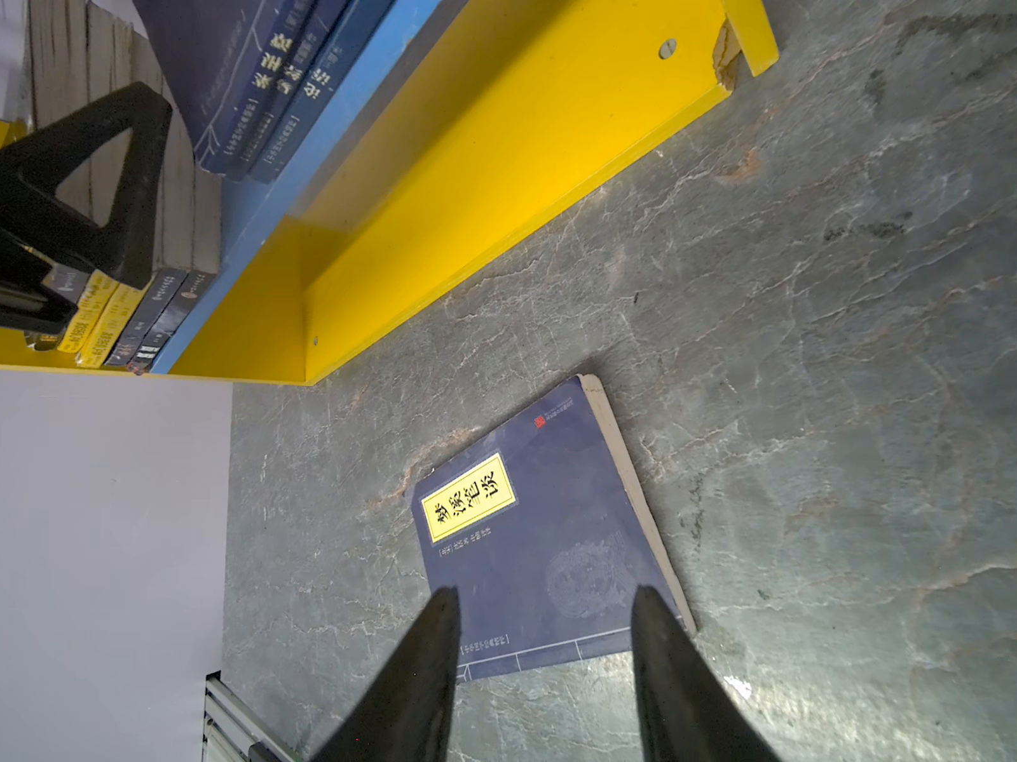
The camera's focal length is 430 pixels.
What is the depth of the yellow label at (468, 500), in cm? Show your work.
True span ≈ 3.1 cm
Endpoints: (456, 478), (478, 520)
Apparent span = √((478 - 456)² + (520 - 478)²) = 47 px
Distance = focal length · true span / apparent span = 430 · 3.1 / 47 = 28.4 cm
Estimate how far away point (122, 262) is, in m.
0.185
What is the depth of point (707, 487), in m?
0.207
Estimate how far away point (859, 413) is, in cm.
17.1
